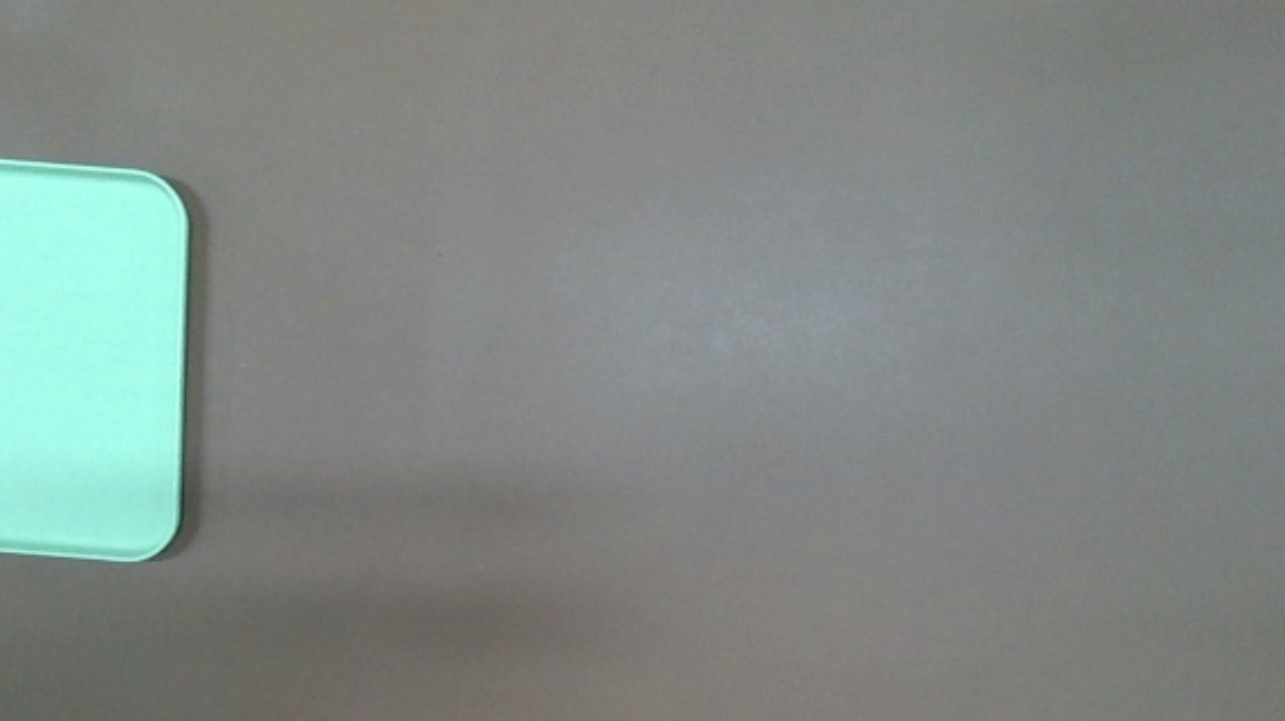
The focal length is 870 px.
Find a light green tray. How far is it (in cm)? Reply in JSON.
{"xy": [30, 279], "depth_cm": 58.7}
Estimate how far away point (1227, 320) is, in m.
0.589
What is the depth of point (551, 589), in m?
0.613
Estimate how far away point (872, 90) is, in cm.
57.5
